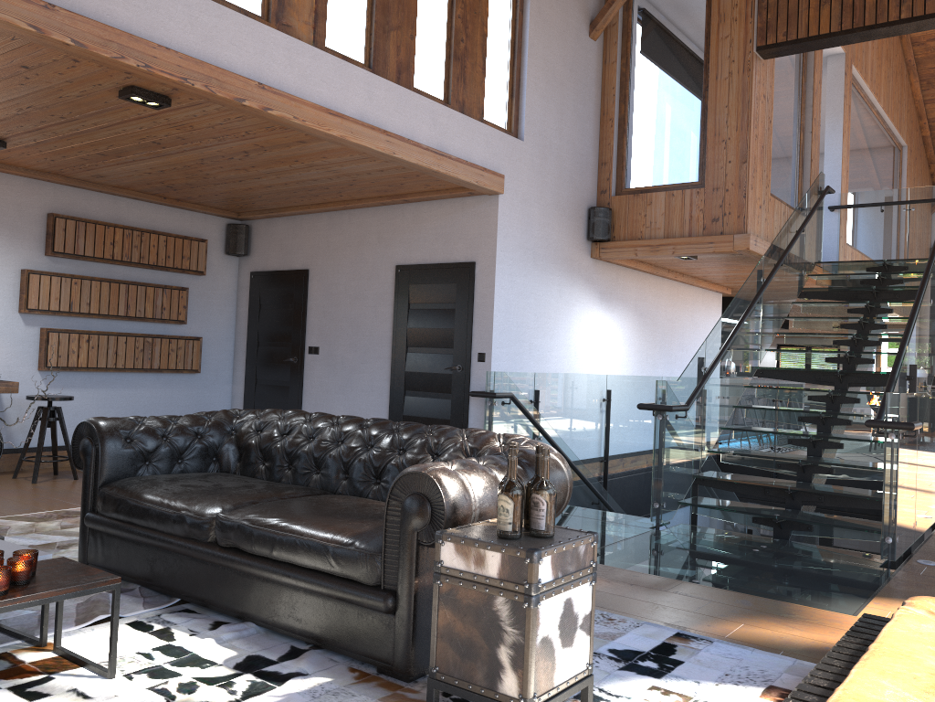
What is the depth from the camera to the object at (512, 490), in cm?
261.6
